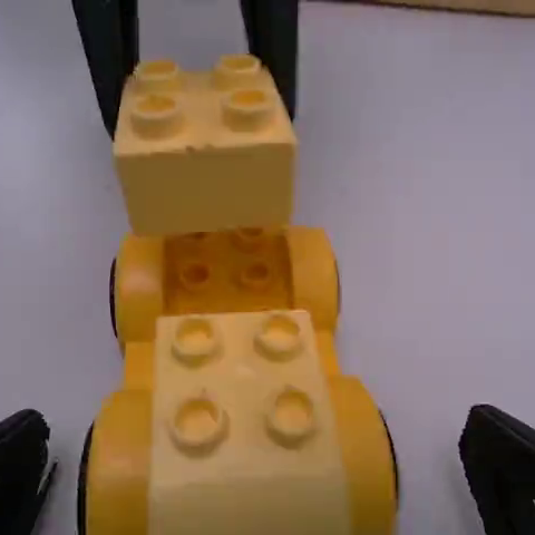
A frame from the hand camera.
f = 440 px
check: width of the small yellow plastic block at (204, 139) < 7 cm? yes
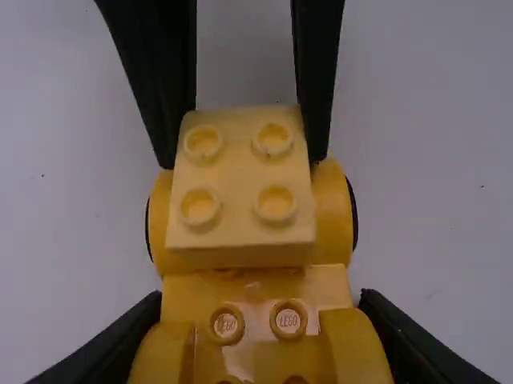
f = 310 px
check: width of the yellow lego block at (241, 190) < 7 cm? yes
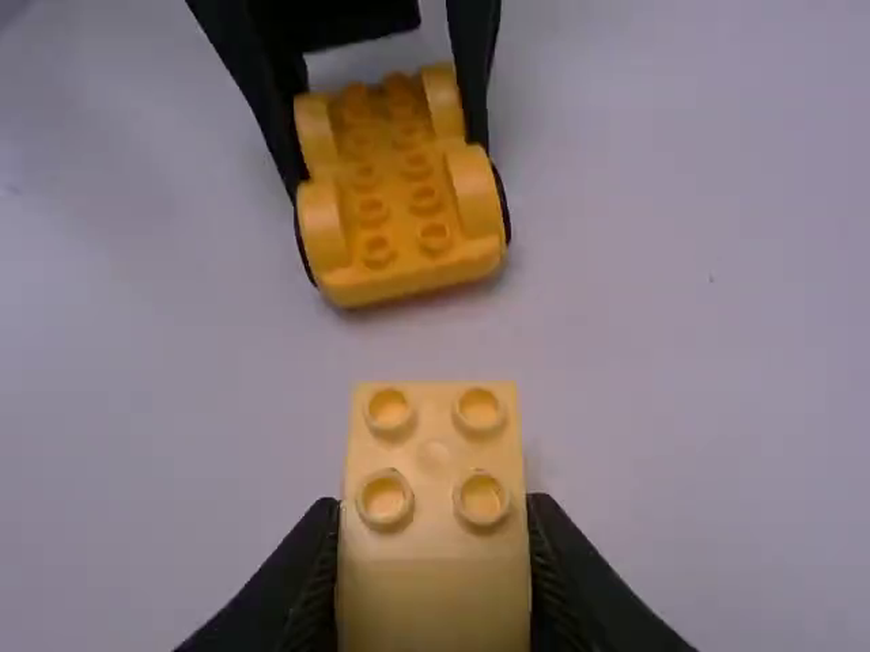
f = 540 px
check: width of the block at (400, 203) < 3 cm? no
